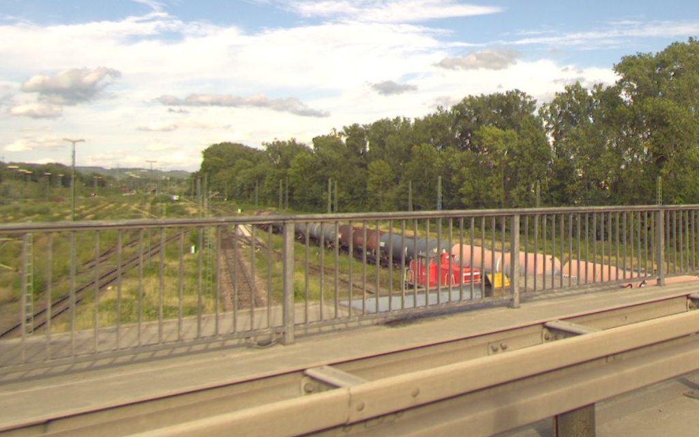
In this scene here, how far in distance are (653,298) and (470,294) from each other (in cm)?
1548

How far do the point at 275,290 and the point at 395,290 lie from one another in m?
12.0

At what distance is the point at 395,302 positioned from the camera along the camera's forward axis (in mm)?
59276

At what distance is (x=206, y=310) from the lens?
174 ft

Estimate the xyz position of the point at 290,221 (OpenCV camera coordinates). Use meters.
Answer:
(-0.44, 0.02, 5.42)

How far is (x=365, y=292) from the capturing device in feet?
215

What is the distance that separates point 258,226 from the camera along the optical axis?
17.6ft

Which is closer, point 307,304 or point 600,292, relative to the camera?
point 600,292

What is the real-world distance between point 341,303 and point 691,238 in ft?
170

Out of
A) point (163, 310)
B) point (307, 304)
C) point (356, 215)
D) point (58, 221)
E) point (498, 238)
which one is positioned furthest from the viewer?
point (307, 304)

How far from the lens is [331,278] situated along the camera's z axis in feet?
246

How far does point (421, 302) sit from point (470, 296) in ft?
18.7

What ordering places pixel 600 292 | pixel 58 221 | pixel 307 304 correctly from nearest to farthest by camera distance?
1. pixel 58 221
2. pixel 600 292
3. pixel 307 304

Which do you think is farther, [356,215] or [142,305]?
[142,305]

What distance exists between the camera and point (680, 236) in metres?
8.05

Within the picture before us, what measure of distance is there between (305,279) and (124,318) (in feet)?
81.9

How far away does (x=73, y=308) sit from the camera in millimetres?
60190

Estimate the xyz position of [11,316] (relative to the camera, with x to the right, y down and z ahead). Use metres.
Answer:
(-25.40, 7.06, 57.14)

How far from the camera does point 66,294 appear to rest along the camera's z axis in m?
67.2

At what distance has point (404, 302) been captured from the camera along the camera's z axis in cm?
5881

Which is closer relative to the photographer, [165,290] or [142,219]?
[142,219]

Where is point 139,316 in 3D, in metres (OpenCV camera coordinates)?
(-14.43, 6.55, 51.06)

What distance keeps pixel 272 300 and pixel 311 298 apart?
343cm
